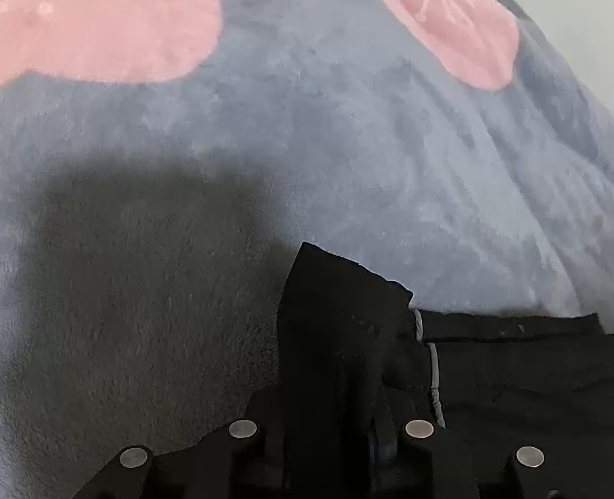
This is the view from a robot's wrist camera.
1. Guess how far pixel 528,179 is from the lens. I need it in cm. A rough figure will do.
23
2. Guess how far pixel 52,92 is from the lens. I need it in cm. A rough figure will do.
10
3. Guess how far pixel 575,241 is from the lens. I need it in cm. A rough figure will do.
24
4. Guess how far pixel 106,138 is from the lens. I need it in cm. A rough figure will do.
11
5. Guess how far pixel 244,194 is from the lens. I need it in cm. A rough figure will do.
13
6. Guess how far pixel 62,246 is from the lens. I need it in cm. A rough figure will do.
9
